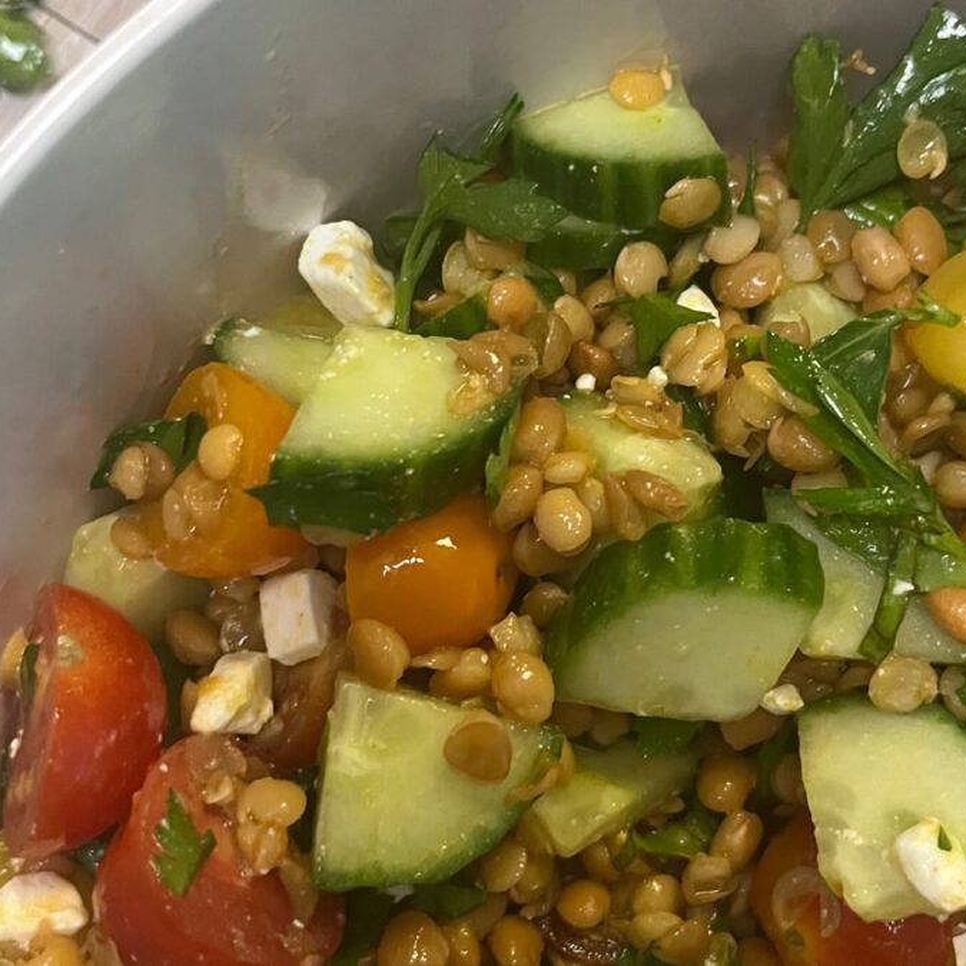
**width check, the cucumber chunk with green skin at (686,620) vs 4 centimeters: is it wider**
no

**Measure the width of the crumbled feta cheese at (347,274) from the image.**
roughly 0.7 centimeters

**Along its longest axis, how long is the red cherry tomato at (82,723)?**
roughly 2.5 centimeters

**How big is the crumbled feta cheese at (347,274) along its longest side?**
roughly 1.2 centimeters

